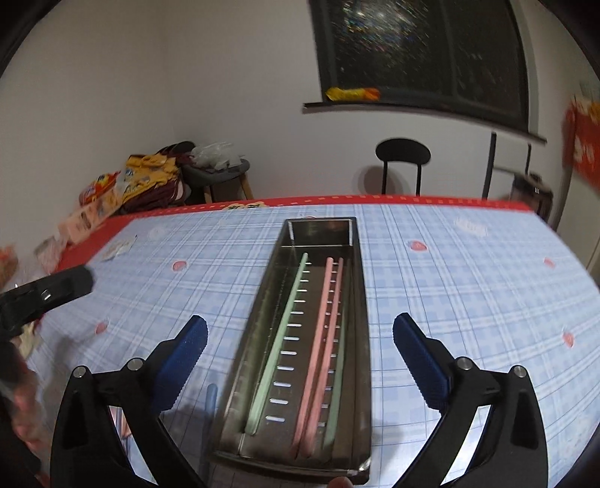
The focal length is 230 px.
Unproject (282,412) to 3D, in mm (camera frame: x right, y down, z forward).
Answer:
(-12, 127, 147)

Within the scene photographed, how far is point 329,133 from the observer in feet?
3.366

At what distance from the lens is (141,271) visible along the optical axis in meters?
0.323

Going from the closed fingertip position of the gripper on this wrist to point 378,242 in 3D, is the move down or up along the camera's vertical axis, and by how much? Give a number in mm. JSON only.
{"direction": "up", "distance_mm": 47}

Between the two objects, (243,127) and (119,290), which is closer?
(119,290)

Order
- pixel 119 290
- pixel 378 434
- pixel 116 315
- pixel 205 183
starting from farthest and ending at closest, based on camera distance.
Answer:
pixel 205 183 → pixel 119 290 → pixel 116 315 → pixel 378 434

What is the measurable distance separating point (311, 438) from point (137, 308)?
26.9 cm

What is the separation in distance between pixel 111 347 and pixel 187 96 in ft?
4.195

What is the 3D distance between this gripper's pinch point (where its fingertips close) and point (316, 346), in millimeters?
79

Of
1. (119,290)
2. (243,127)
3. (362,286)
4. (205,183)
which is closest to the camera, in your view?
(362,286)

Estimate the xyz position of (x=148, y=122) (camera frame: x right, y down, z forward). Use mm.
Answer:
(-767, -649, 857)

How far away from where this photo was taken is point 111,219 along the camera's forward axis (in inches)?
22.68

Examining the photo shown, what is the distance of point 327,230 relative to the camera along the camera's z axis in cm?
31.0

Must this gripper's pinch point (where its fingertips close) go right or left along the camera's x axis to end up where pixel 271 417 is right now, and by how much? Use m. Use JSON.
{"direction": "left", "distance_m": 0.022}

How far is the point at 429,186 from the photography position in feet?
3.566

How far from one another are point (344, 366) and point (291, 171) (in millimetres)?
1113

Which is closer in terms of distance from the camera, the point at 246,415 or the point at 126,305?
the point at 246,415

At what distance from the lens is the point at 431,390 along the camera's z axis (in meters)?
0.063

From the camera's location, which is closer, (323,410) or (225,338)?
(323,410)

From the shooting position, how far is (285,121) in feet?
3.340

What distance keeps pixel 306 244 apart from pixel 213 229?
18.8 cm

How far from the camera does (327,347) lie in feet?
0.614

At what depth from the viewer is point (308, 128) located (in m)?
1.025

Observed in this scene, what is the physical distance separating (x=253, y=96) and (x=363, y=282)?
113.0 cm

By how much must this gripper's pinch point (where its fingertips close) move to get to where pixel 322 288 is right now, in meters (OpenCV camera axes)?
(0.026, 0.007, 0.128)

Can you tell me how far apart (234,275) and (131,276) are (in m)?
0.201

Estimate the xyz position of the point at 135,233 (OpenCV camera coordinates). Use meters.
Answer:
(-0.392, -0.039, 0.451)
